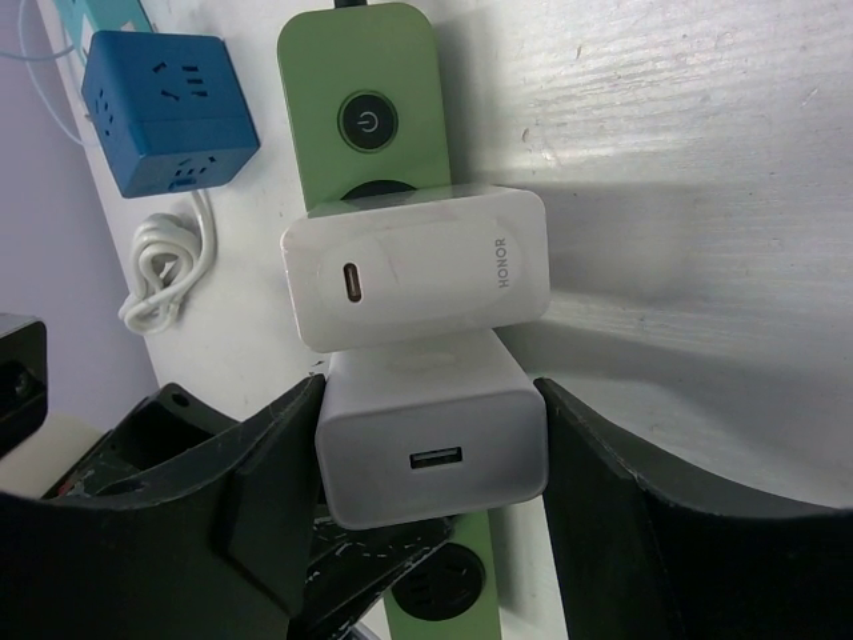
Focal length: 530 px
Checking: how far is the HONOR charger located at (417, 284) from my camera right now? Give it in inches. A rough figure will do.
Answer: roughly 4 in
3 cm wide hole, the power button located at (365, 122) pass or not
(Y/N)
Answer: Y
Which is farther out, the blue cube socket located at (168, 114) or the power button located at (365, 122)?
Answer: the blue cube socket
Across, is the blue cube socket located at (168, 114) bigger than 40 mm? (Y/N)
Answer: Y
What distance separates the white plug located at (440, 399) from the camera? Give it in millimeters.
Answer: roughly 113 mm
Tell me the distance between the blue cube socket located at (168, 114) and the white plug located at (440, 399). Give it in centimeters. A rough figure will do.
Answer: roughly 21 cm
